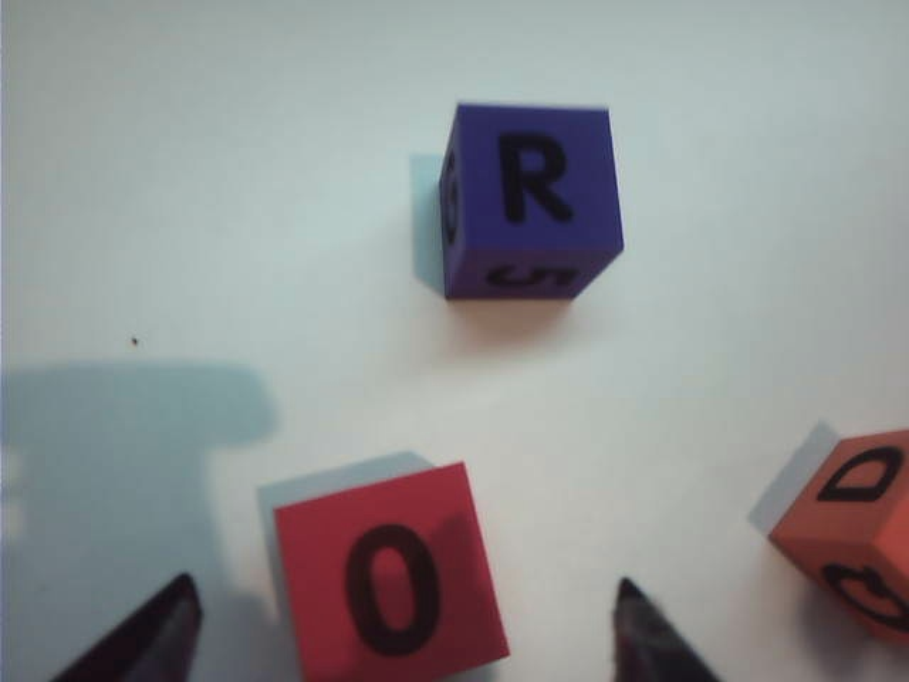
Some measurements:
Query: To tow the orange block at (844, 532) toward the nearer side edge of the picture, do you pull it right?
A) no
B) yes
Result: B
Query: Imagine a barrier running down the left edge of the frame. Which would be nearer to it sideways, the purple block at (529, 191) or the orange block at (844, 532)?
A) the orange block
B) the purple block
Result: B
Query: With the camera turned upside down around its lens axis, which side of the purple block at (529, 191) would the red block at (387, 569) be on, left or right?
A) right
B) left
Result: A
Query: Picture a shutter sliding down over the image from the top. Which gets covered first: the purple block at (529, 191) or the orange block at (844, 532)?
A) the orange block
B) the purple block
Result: B
